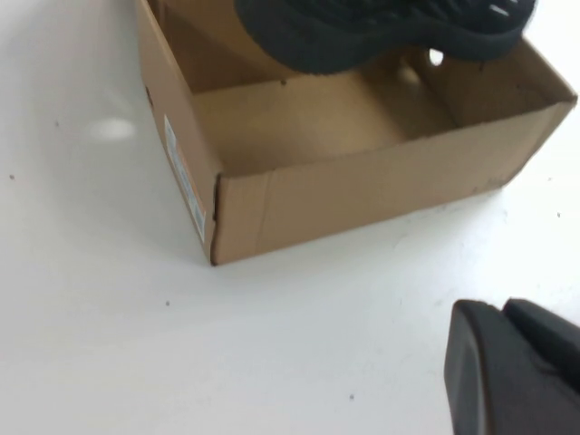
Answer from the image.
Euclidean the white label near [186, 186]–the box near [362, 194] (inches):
5.7
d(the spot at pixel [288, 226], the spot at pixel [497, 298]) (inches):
7.8
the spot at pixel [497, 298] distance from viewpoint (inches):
18.9
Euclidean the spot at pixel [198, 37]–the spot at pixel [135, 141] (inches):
4.4
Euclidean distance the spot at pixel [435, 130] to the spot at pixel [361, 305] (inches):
9.1
